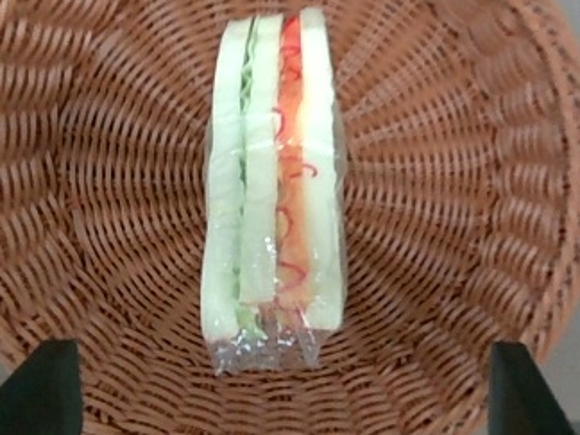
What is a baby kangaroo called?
A joey
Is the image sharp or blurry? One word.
Blurry
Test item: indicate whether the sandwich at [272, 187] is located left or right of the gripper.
left
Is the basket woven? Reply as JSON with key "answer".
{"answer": "yes"}
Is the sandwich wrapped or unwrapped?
Wrapped in clear plastic
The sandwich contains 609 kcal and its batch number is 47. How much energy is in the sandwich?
The sandwich contains 609 kcal.
